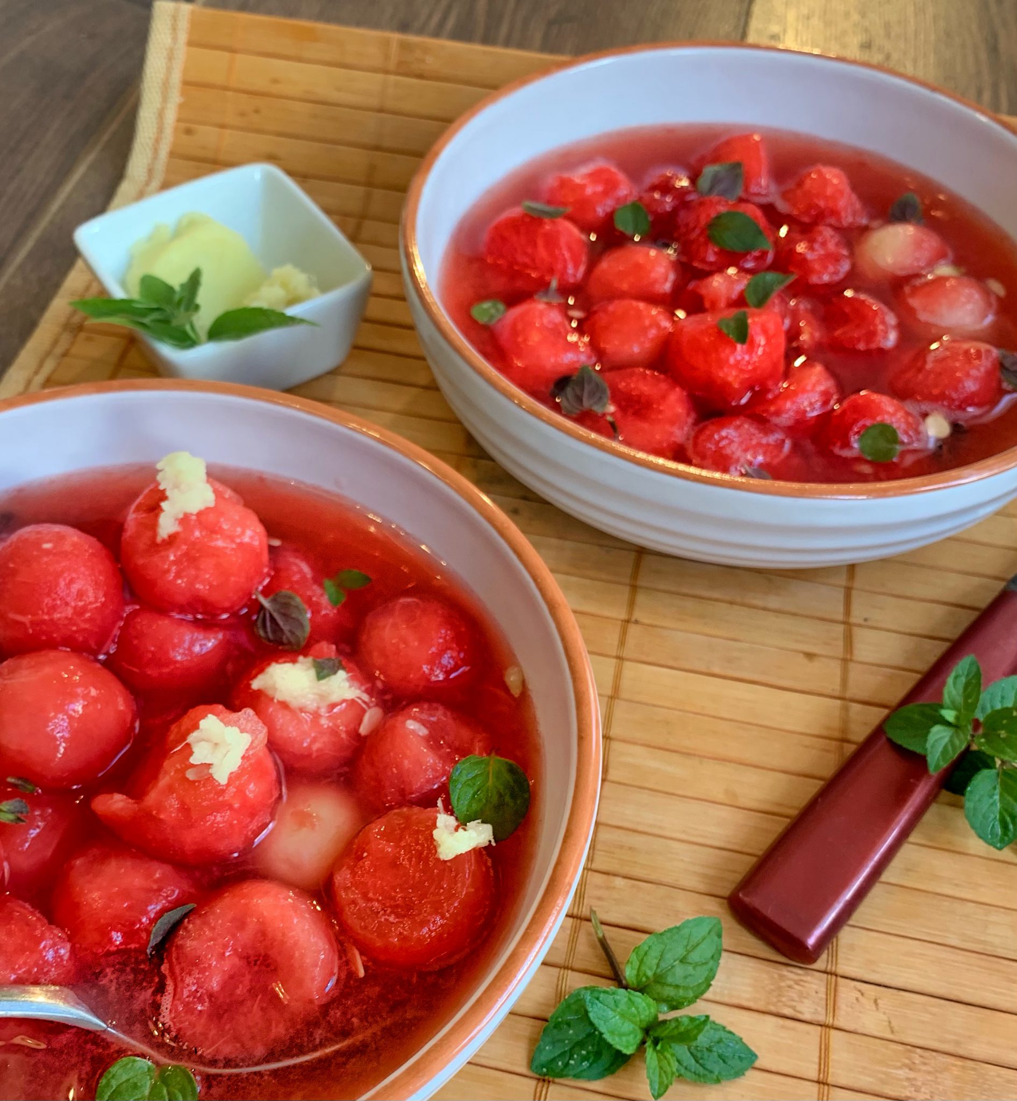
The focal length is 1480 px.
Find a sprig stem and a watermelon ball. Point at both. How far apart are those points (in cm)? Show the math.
Sprig stem: pixel (608, 950), depth ≈ 30.8 cm
Watermelon ball: pixel (199, 789), depth ≈ 28.4 cm
Difference in the image plane ≈ 8.8 cm
Depth difference = 30.8 − 28.4 = 2.4 cm
Straight-line distance = √(difference in the image plane² + depth difference²) = √(8.8² + 2.4²) = 9.1 cm
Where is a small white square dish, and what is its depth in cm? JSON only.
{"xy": [274, 248], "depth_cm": 42.4}
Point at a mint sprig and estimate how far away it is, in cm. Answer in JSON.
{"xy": [180, 314], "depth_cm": 37.2}
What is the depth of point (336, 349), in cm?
39.5
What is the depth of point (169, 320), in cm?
36.9
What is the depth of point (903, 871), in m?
0.322
